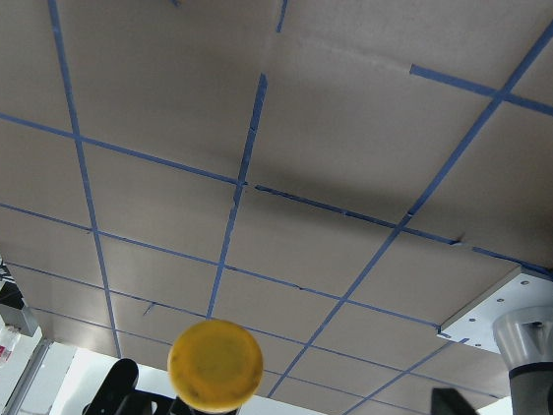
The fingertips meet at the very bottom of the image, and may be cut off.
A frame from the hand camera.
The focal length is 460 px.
<question>Ignoring left-right and up-down, how far ahead of the fingers along the gripper's pointing direction is the yellow button, in mm?</question>
<answer>I'd say 24 mm.</answer>
<question>The yellow button on the left side of the tool?</question>
<answer>Yep</answer>
<question>Vertically, in the gripper's view, how far is the yellow button from the jaws' center line, in mm?</question>
<answer>6 mm up in the tool frame.</answer>
